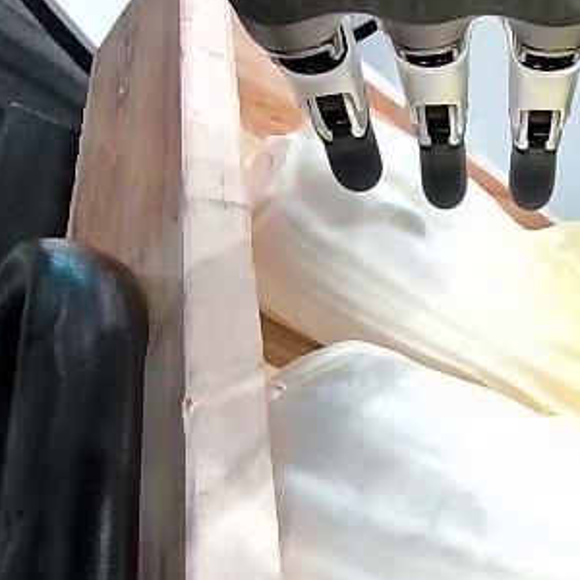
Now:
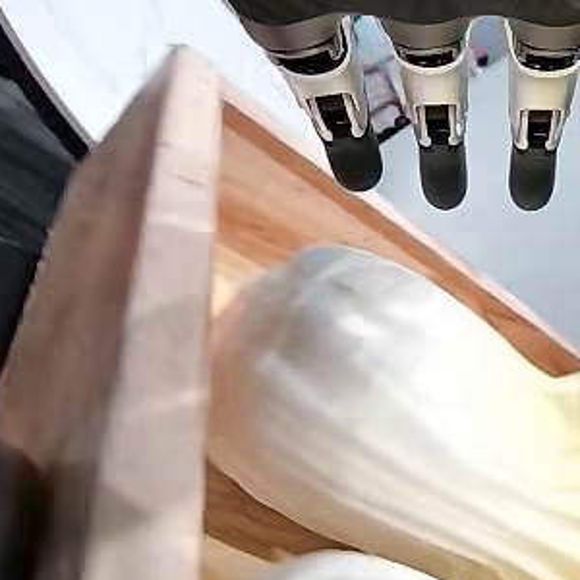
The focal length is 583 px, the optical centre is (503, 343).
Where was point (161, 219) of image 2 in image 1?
[193, 83]
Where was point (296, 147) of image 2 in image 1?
hidden
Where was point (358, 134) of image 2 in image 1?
on the gripper
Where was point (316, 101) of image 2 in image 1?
on the gripper
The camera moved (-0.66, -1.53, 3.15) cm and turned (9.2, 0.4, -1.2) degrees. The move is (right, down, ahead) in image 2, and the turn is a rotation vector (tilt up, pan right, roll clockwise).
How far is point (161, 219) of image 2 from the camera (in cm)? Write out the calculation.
Same point in image 1: (193, 83)
Lens distortion: small
Without the rotation = (193, 83) rotated by (-9.2, -0.4, 1.2) degrees = (210, 182)
Shift in x = 210 - 161 = 49 px
Pixels from centre = 210 - 503 = -293 px
Depth = (focal length × move right - pixels from centre × move ahead) / shift = (583 × (-0.66) - (-293) × 3.15) / 49 = (-384.78 - (-922.95)) / 49 = 538.17 / 49 = 11.0 cm
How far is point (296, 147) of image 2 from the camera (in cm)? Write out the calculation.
Same point in image 1: hidden, so can't triangulate
Depth by eye ≈ 20.4 cm
